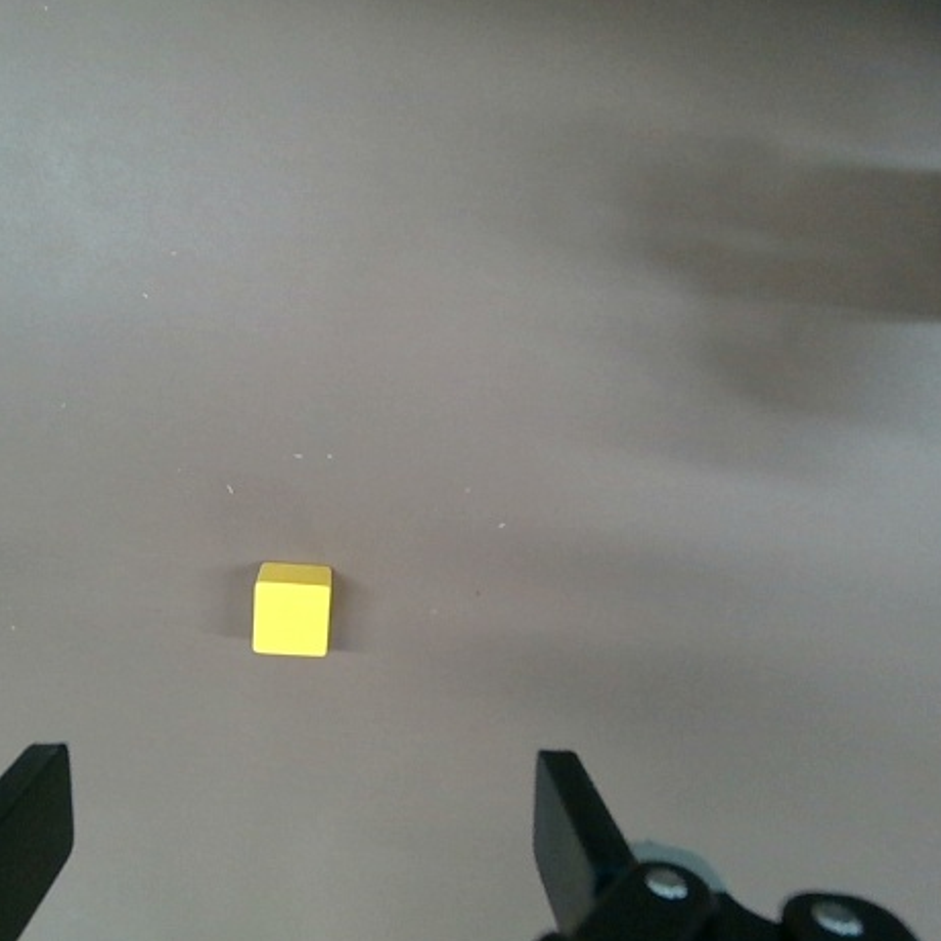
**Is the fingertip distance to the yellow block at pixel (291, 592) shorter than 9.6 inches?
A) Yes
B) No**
B) No

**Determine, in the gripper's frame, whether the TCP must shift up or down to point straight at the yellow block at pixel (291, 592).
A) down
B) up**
A) down

